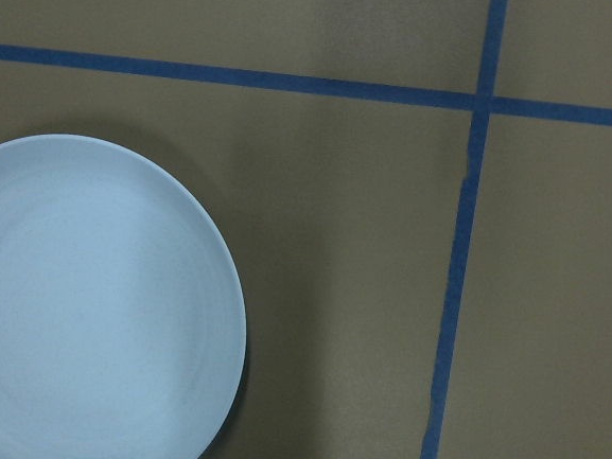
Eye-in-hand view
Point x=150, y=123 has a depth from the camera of 31.0 cm.
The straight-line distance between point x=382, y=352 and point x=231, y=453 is 11.9 cm.
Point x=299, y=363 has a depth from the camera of 31.1 cm.
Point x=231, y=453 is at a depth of 31.8 cm.
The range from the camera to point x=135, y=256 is 31.1 cm.
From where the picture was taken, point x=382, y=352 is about 30.7 cm away.
